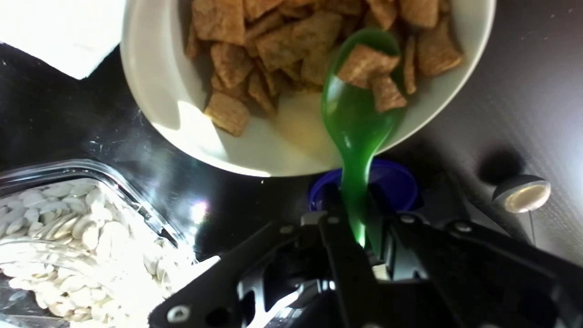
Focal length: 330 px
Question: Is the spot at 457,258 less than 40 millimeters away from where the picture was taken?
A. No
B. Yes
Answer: A

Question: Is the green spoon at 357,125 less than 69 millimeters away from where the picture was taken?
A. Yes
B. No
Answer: B

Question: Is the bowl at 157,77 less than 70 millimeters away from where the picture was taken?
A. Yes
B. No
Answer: B

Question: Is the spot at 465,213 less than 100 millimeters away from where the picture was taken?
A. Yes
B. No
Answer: B

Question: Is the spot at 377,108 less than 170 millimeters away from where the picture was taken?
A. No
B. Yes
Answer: B

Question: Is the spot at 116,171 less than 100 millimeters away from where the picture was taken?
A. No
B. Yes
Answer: A

